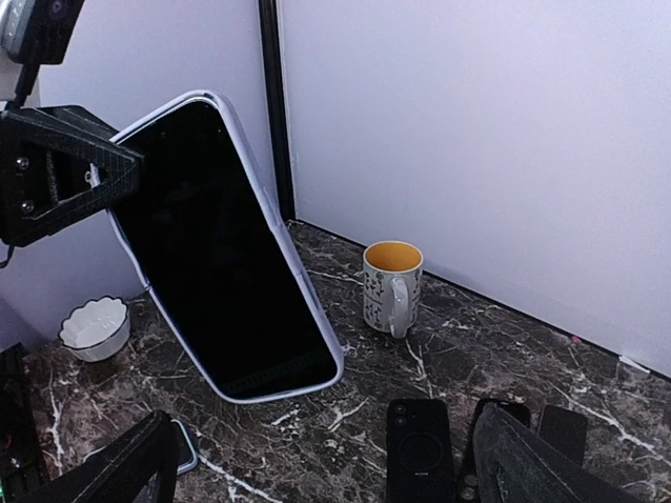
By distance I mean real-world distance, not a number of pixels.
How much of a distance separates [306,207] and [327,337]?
762 millimetres

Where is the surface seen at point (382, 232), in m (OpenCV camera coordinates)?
(0.099, -0.041, 0.761)

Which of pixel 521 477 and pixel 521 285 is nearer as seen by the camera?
pixel 521 477

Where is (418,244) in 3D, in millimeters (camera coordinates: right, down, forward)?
(165, -14, 708)

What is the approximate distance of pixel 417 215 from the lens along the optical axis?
68.0cm

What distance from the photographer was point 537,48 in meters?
0.402

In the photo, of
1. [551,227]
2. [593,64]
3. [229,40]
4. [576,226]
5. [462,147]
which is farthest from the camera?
[229,40]

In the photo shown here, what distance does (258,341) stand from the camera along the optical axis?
0.535 feet

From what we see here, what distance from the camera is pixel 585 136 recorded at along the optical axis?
16.13 inches

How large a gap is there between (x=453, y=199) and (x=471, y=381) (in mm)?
313

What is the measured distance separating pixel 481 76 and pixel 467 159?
14.1 cm

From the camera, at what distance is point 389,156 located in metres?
0.669

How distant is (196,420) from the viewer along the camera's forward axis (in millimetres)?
410

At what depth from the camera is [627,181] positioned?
386 mm

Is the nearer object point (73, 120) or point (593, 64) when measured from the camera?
point (73, 120)

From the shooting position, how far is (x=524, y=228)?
1.757 ft

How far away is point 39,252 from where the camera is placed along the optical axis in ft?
1.662

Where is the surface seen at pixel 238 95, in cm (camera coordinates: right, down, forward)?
(-21.6, -35.1, 73.7)

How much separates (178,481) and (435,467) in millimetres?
295

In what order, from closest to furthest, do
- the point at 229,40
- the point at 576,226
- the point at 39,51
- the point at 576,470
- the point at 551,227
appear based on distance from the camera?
1. the point at 576,470
2. the point at 39,51
3. the point at 576,226
4. the point at 551,227
5. the point at 229,40

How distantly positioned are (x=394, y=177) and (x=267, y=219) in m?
0.572

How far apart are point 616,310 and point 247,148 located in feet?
1.982

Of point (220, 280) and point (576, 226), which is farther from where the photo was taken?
point (576, 226)
